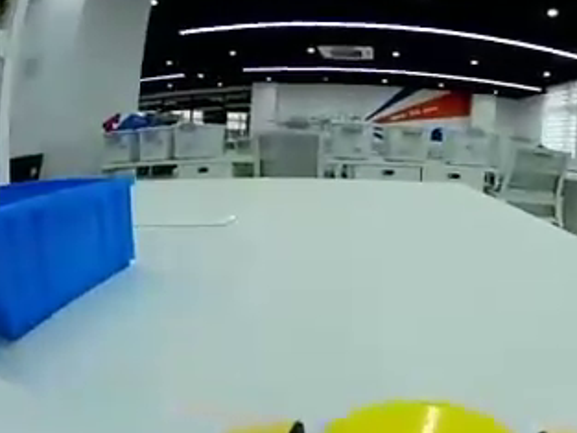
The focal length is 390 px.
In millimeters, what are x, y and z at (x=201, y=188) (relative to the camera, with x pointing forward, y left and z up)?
(856, 197, 61)

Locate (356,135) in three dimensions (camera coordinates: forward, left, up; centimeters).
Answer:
(234.7, -40.5, 50.1)

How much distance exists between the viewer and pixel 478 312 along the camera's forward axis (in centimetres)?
21.4

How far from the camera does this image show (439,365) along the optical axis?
0.528ft

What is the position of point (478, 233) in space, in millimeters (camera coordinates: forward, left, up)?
(429, -228, -19)

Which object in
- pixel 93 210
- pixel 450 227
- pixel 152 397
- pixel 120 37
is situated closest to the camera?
pixel 152 397

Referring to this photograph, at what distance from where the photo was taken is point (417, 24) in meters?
4.517

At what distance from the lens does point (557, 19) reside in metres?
3.403

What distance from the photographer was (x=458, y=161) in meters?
2.282

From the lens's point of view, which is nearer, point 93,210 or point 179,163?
point 93,210

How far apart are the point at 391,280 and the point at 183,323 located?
0.505 feet

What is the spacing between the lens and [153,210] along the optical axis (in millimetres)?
607

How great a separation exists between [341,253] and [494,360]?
21.1 cm

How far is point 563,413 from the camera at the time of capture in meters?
0.108

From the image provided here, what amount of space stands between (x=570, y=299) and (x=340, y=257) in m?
0.200

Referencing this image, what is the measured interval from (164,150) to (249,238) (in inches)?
96.02

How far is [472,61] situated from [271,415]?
624.0 centimetres

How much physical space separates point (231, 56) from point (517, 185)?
512.2 centimetres

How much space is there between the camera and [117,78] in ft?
10.153

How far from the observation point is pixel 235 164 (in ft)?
8.346

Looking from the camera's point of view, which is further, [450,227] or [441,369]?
[450,227]

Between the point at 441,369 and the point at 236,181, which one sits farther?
the point at 236,181

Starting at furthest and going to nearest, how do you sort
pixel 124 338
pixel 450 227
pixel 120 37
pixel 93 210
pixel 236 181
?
pixel 120 37 → pixel 236 181 → pixel 450 227 → pixel 93 210 → pixel 124 338
